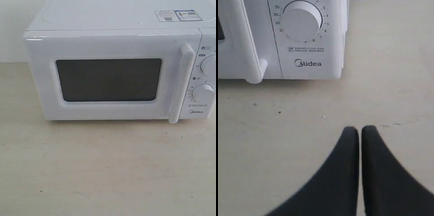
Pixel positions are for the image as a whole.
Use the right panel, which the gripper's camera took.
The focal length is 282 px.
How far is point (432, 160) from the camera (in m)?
0.31
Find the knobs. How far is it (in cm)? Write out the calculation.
Pixel: (302, 21)
Endpoints: (293, 40), (308, 2)
Apparent size = sqrt((308 - 293)^2 + (40 - 2)^2) = 41 px
Real size: about 5.0 cm
Distance from the camera = focal length * real size / apparent size = 282 * 5.0 / 41 = 34.4 cm
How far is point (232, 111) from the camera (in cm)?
36.8
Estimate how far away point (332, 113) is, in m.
0.37
